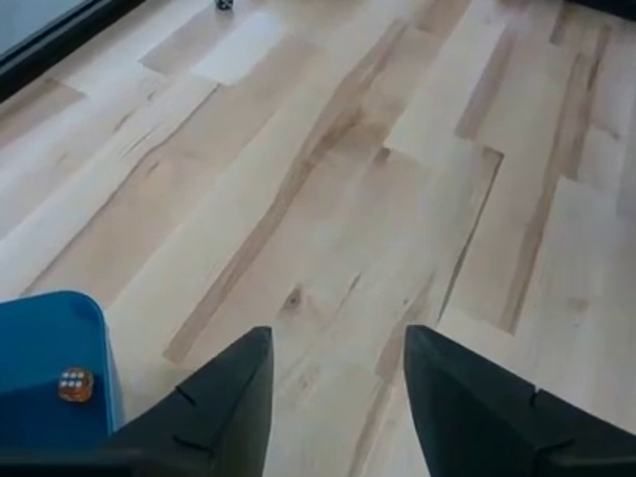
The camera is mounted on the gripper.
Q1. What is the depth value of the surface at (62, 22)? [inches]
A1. Estimated at 16.5 in.

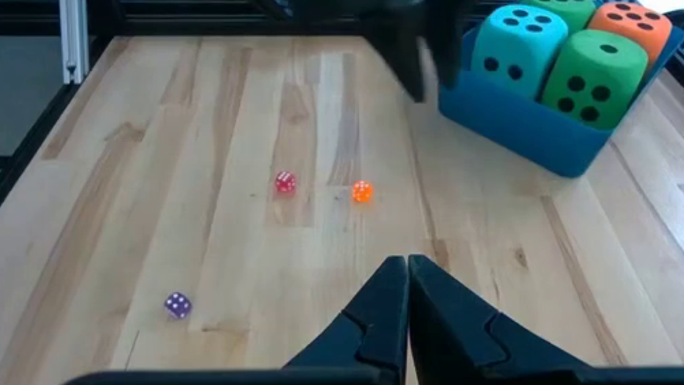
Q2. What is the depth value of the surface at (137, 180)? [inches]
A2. Estimated at 16.7 in.

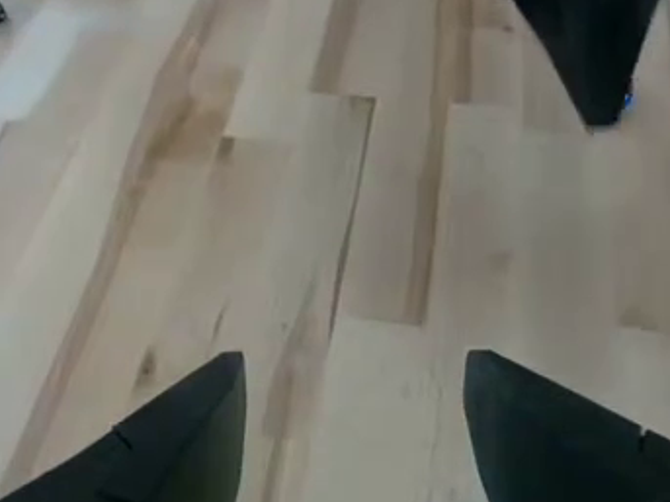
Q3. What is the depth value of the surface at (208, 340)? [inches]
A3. Estimated at 11.9 in.

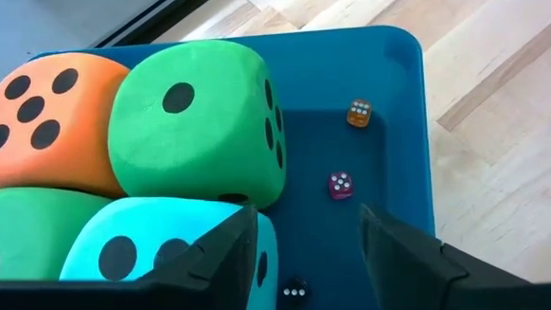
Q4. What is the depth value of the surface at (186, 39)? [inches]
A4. Estimated at 11.1 in.

